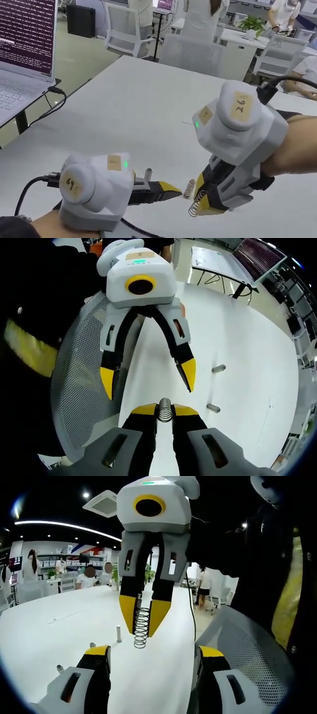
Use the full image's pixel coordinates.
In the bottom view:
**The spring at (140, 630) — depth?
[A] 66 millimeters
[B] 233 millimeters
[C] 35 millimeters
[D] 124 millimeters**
D

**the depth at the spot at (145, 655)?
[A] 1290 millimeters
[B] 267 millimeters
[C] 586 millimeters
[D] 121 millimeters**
B

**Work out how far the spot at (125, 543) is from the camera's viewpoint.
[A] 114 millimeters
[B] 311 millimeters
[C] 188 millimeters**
A

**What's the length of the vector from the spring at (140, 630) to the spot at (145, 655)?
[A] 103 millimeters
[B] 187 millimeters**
B

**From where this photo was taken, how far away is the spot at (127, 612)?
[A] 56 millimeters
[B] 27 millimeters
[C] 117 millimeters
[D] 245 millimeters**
C

